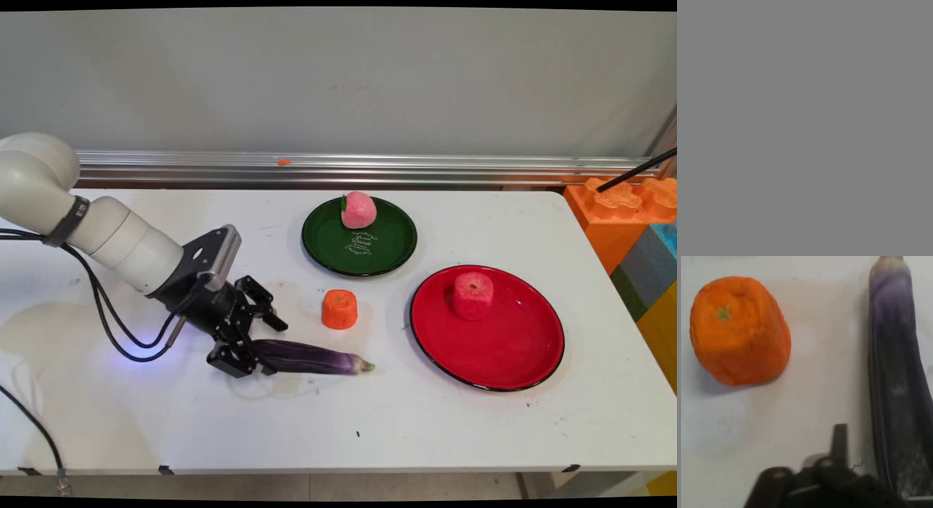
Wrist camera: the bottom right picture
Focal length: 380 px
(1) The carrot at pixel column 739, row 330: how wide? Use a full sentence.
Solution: To fit around the carrot at pixel column 739, row 330, the fingers should spread 6.5 centimetres.
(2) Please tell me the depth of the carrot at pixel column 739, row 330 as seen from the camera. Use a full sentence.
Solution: The z-distance from the camera to the carrot at pixel column 739, row 330 is 22.0 centimetres.
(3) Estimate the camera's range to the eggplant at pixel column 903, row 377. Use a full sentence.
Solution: The distance from the camera to the eggplant at pixel column 903, row 377 is 23.6 centimetres.
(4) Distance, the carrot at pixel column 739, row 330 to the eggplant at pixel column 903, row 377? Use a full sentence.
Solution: The segment joining the carrot at pixel column 739, row 330 and the eggplant at pixel column 903, row 377 has a length of 10.2 centimetres.
